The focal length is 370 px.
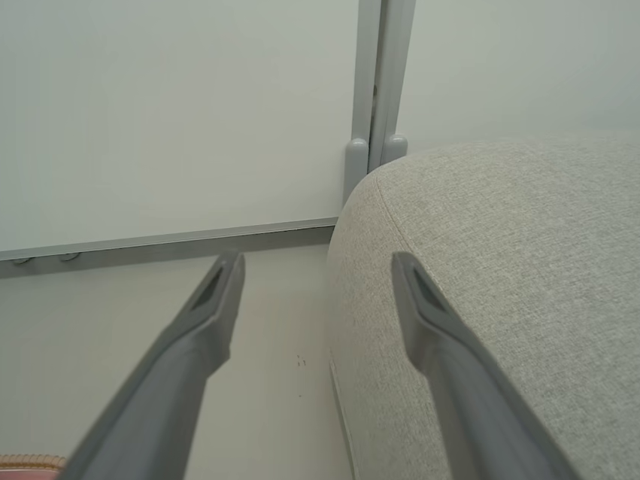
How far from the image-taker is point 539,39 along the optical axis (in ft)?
1.900

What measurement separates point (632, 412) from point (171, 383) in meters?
0.188

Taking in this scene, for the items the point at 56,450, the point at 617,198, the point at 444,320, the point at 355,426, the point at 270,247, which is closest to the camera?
the point at 444,320

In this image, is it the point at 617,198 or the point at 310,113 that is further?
the point at 310,113

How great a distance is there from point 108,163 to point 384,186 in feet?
1.527

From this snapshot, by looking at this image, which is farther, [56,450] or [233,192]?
[233,192]

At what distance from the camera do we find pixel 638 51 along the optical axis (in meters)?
0.609

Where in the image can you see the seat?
[575, 262]

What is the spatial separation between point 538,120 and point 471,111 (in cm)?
13.3

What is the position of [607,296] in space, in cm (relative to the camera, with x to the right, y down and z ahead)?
(15.3, 3.0, 19.5)

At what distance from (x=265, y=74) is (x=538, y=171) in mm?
401

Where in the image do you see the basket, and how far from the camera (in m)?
(11, 462), 0.296 m

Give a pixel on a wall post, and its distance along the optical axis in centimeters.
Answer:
(395,62), 57.3 centimeters

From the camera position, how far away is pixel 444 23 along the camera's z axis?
54.7 centimetres

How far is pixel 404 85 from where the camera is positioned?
1.949 ft

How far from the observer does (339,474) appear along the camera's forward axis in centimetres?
43.5

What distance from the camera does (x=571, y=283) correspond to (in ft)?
0.675

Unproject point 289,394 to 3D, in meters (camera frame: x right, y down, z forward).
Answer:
(-0.043, 0.223, 0.517)

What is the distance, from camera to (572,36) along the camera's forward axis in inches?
22.93

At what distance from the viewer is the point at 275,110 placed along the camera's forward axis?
0.581 m
